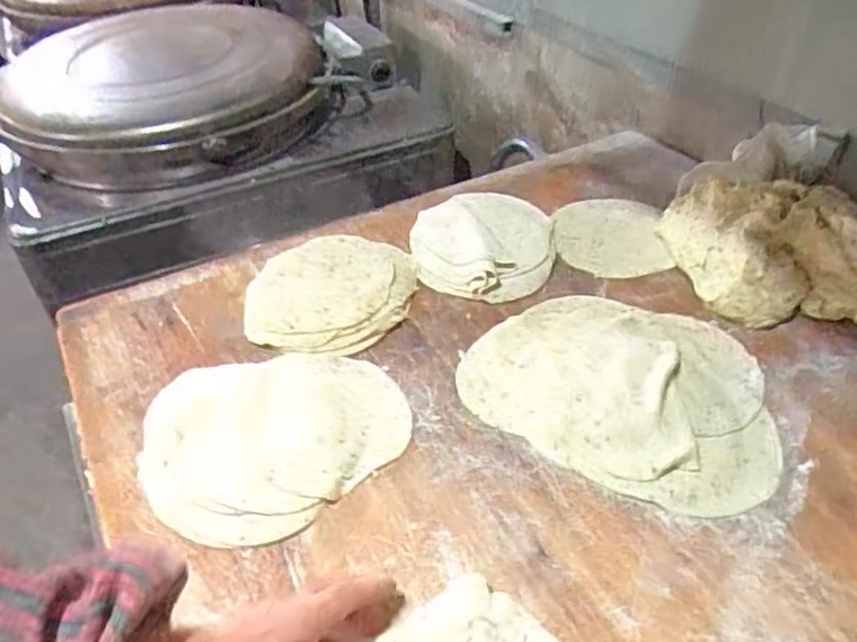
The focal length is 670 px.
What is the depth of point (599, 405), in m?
0.575
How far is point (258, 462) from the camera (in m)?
0.553
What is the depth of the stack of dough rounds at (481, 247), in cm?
74.4
